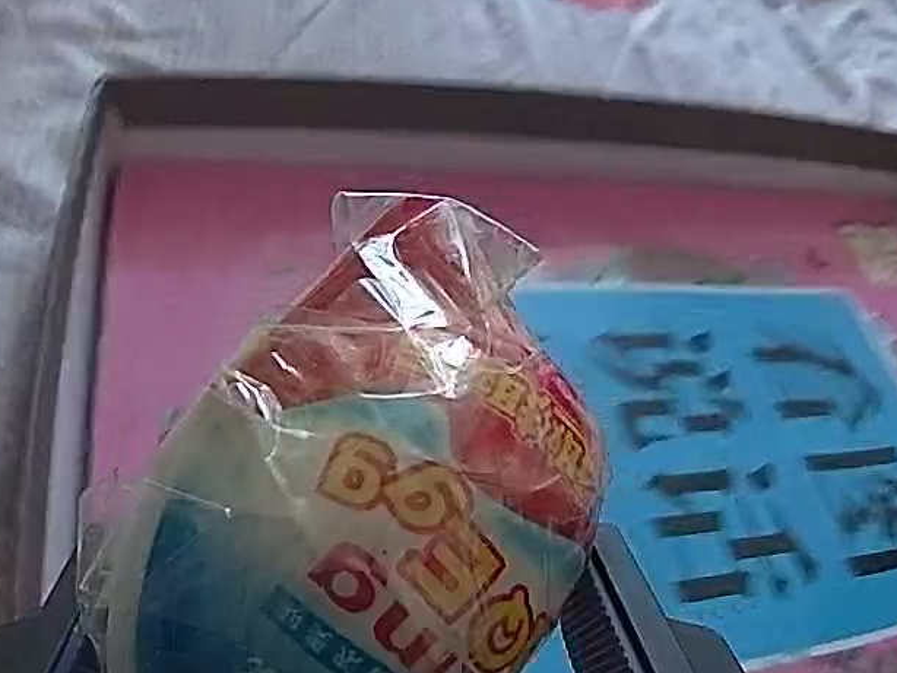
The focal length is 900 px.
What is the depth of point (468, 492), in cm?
8.4
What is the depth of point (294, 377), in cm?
9.1
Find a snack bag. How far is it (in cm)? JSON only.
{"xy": [355, 536], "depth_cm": 8.0}
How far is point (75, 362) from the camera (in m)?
0.187
